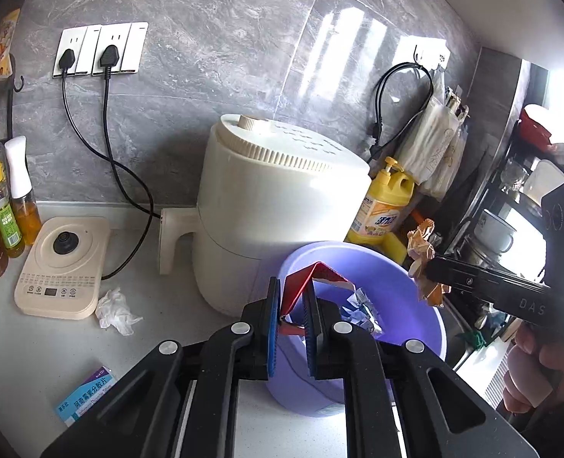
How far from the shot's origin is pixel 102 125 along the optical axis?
0.286m

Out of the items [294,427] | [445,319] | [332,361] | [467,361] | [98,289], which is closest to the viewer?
[332,361]

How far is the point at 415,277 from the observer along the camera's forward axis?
16.5 centimetres

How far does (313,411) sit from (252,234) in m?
0.211

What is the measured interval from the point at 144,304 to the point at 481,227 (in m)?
0.808

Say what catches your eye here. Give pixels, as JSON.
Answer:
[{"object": "red wrapper", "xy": [296, 286]}]

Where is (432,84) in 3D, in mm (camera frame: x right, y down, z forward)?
(376, -361, 418)

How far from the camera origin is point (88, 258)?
0.285 m

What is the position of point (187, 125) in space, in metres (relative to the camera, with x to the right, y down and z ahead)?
(-0.164, -0.178, 0.355)

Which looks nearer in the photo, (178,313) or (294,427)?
(294,427)

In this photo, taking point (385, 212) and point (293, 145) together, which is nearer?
point (293, 145)

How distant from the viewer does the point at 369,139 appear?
0.499 metres

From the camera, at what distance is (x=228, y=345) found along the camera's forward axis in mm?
68

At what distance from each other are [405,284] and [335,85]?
0.380 meters

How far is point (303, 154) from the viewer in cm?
22.3

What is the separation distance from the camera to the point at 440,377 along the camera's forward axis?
47 mm

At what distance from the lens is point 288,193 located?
0.224 metres

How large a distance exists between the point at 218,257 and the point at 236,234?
0.153 ft
